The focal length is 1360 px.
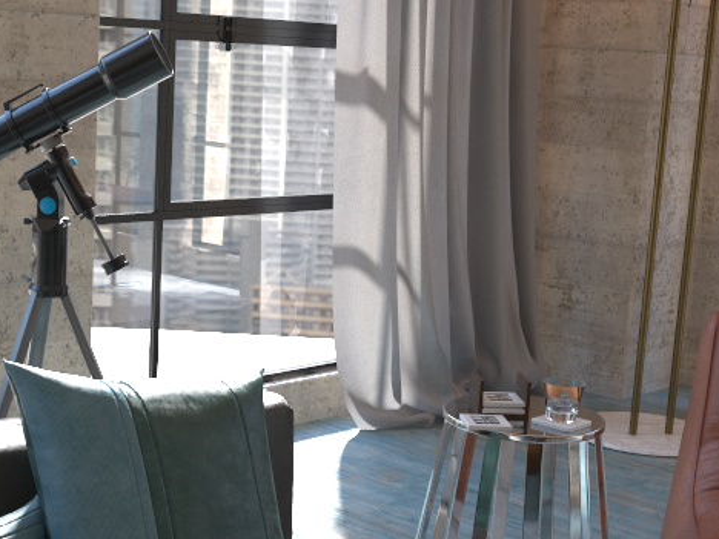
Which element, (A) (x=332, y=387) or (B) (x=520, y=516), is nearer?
(B) (x=520, y=516)

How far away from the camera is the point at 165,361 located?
4.65 metres

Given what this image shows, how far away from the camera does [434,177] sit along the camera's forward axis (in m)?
5.14

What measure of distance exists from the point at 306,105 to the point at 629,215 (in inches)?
60.6

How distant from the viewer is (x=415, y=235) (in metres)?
5.01

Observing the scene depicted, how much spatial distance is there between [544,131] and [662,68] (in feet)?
1.92

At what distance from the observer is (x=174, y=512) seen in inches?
88.9

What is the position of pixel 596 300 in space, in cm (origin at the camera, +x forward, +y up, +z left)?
(583, -13, -101)

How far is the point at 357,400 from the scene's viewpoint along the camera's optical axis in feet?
16.7

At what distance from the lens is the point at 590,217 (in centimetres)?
582

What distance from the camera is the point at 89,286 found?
4.28 m

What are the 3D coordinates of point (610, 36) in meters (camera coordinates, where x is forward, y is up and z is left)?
(5.69, 0.96, -1.03)

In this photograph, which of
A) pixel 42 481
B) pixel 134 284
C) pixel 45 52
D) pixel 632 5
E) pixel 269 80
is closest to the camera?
pixel 42 481

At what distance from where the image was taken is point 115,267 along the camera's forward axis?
339 cm

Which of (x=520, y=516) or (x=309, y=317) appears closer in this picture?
(x=520, y=516)

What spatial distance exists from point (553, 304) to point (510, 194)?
68 cm

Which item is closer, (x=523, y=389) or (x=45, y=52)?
(x=523, y=389)

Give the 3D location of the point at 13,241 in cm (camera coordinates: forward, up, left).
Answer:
(404, 8, 104)

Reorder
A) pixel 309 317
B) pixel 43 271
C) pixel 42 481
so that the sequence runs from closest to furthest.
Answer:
1. pixel 42 481
2. pixel 43 271
3. pixel 309 317

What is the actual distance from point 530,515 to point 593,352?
10.0ft

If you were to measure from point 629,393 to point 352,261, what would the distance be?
1541mm

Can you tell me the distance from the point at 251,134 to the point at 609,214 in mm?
1738

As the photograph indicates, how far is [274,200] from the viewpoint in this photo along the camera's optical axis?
16.1ft
